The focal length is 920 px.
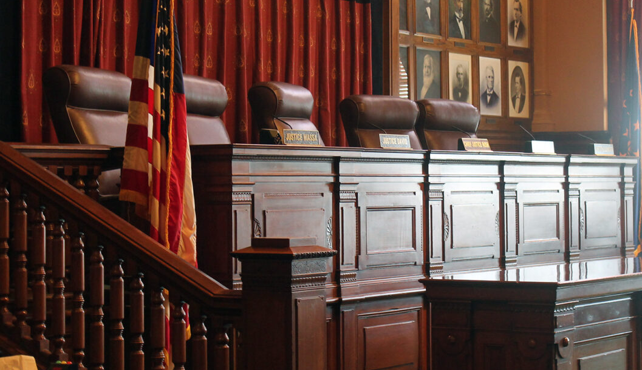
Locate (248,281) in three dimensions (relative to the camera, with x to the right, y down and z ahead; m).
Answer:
(-0.23, 0.31, 2.96)

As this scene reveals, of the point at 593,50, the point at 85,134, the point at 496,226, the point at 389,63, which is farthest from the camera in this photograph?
the point at 593,50

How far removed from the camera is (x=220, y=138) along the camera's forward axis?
589 centimetres

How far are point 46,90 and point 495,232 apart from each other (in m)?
2.88

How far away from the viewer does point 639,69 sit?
9.25 meters

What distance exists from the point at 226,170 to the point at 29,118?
1.94m

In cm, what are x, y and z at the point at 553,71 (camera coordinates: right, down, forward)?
(261, -128, 1017)

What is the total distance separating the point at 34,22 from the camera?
589 centimetres

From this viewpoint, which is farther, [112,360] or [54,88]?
[54,88]

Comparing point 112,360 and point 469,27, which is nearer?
point 112,360

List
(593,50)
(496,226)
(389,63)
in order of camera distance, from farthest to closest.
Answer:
(593,50) > (389,63) > (496,226)

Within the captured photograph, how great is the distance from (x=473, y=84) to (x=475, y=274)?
588 cm

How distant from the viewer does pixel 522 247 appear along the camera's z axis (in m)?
6.11

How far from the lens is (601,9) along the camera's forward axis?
9.83 metres

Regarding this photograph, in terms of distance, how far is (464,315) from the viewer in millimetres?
3688

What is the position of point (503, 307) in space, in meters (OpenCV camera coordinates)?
(0.72, 0.48, 3.59)

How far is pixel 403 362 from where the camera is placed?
5267mm

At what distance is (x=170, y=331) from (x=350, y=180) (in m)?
1.63

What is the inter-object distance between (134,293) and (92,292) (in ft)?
0.56

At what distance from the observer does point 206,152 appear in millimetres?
4536

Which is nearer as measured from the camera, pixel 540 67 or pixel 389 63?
pixel 389 63

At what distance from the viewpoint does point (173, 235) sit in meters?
3.99

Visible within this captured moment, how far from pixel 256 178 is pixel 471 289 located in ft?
4.42
